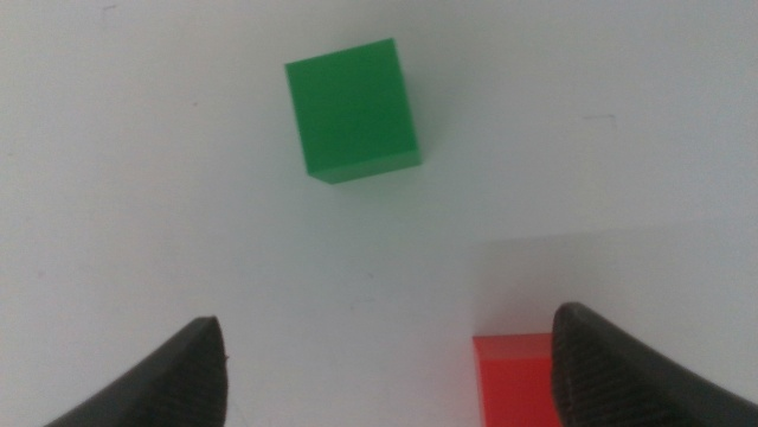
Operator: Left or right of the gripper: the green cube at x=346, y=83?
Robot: Left.
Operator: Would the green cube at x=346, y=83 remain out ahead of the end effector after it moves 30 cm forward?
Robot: No.
